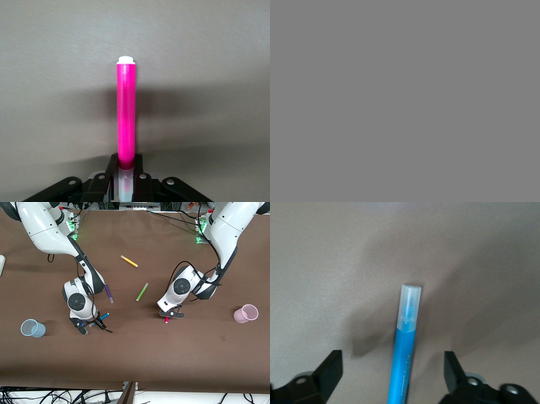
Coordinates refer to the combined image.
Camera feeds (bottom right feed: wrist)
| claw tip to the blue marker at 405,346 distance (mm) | 16 |
